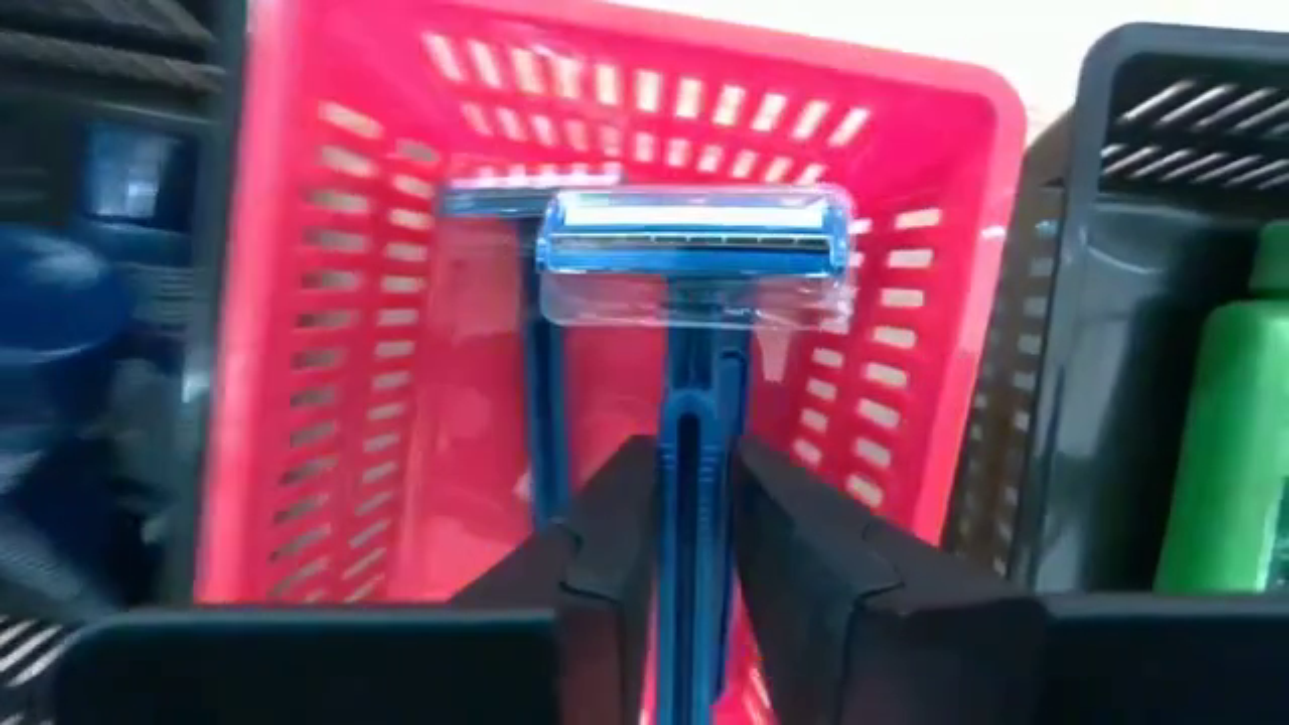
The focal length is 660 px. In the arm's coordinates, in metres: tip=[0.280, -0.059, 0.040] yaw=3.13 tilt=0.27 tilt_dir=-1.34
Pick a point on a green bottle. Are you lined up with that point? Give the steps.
Green bottle: pixel (1233, 431)
Where the gripper would land: (705, 471)
Error right in the image ≈ 0.113 m
Error up in the image ≈ 0.000 m
Image right, in the arm's axes = (cos(yaw), sin(yaw)) = (cos(3.13), sin(3.13)) = (-1.000, 0.012)
Image up, in the arm's axes = (-sin(yaw), cos(yaw)) = (-0.012, -1.000)
Move = error right × image right + error up × image up = 0.113 × (-1.000, 0.012) + 0.000 × (-0.012, -1.000) = (-0.113, 0.001) m
Target = tip + move = (0.280, -0.059) + (-0.113, 0.001) = (0.167, -0.058) m
Length of the move = √((-0.113)² + 0.001²) = 0.113 m
Lined up (within 0.02 m)? 0.113 ≥ 0.02, so no
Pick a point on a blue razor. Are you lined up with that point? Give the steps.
Blue razor: pixel (689, 405)
Where the gripper would land: (705, 471)
Error right in the image ≈ -0.003 m
Error up in the image ≈ 0.012 m
Image right, in the arm's axes = (cos(yaw), sin(yaw)) = (cos(3.13), sin(3.13)) = (-1.000, 0.012)
Image up, in the arm's axes = (-sin(yaw), cos(yaw)) = (-0.012, -1.000)
Move = error right × image right + error up × image up = -0.003 × (-1.000, 0.012) + 0.012 × (-0.012, -1.000) = (0.003, -0.012) m
Target = tip + move = (0.280, -0.059) + (0.003, -0.012) = (0.283, -0.071) m
Length of the move = √(0.003² + (-0.012)²) = 0.012 m
Lined up (within 0.02 m)? 0.012 < 0.02, so yes
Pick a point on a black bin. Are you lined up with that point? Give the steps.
Black bin: pixel (1128, 303)
Where the gripper would land: (705, 471)
Error right in the image ≈ 0.102 m
Error up in the image ≈ 0.028 m
Image right, in the arm's axes = (cos(yaw), sin(yaw)) = (cos(3.13), sin(3.13)) = (-1.000, 0.012)
Image up, in the arm's axes = (-sin(yaw), cos(yaw)) = (-0.012, -1.000)
Move = error right × image right + error up × image up = 0.102 × (-1.000, 0.012) + 0.028 × (-0.012, -1.000) = (-0.102, -0.027) m
Target = tip + move = (0.280, -0.059) + (-0.102, -0.027) = (0.178, -0.086) m
Length of the move = √((-0.102)² + (-0.027)²) = 0.106 m
Lined up (within 0.02 m)? 0.106 ≥ 0.02, so no
